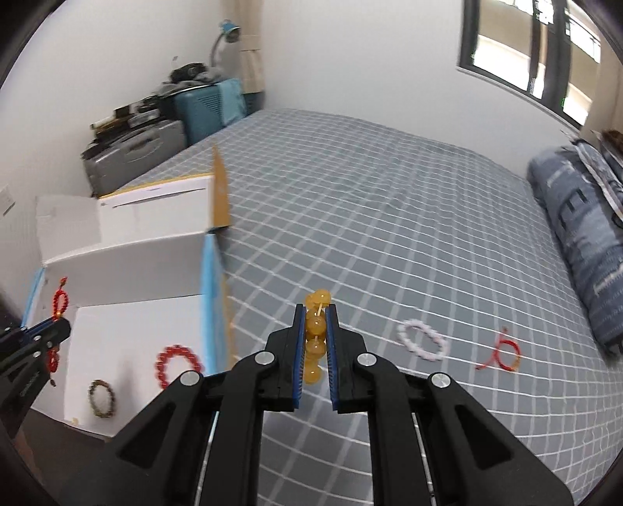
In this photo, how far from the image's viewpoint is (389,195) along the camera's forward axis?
631mm

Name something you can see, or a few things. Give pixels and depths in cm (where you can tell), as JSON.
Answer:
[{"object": "yellow bead bracelet", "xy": [315, 331]}, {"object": "blue patterned pillow", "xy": [584, 233]}, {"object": "dark bead bracelet", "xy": [102, 397]}, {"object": "box", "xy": [128, 249], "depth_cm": 24.5}, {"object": "red cord bracelet", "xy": [504, 352]}, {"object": "pale pink bead bracelet", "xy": [422, 344]}]

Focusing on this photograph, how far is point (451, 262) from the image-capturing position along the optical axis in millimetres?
455

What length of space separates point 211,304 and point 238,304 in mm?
133

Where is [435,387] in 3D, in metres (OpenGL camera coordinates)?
(0.035, -0.040, -0.057)

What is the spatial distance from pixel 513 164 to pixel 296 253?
1.101m

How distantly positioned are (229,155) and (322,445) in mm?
864

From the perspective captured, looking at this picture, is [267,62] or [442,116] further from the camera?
[267,62]

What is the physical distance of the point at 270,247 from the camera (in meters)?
0.440

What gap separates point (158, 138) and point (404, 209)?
3.115 ft

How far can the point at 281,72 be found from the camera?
0.988 meters

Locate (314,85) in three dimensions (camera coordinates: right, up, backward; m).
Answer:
(-0.019, 0.842, -0.988)

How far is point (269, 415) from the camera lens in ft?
0.759

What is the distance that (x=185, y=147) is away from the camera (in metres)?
0.877

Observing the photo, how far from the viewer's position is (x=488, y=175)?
2.476ft

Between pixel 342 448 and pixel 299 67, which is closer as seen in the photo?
pixel 342 448

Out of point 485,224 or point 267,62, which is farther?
point 267,62

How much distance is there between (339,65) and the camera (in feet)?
2.863
